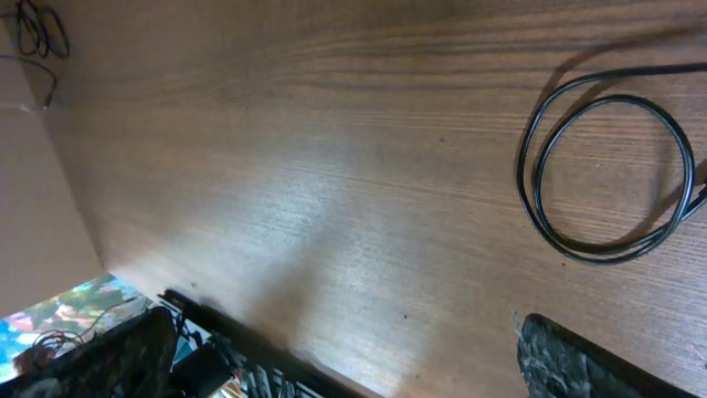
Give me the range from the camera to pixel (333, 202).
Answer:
It's roughly 31.1 centimetres from the lens.
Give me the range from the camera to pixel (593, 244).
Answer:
It's roughly 19.8 centimetres from the lens.
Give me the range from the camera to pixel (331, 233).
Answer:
It's roughly 32.5 centimetres from the lens.
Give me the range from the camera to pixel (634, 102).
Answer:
It's roughly 16.6 centimetres from the lens.
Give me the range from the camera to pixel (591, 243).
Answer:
It's roughly 19.9 centimetres from the lens.
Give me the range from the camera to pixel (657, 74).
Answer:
It's roughly 15.9 centimetres from the lens.
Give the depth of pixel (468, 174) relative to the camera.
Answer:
Estimated at 22.8 centimetres.
